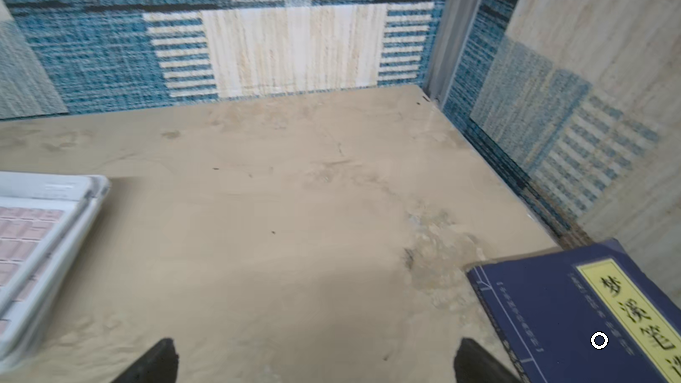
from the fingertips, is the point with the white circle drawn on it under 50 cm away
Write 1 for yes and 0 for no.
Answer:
1
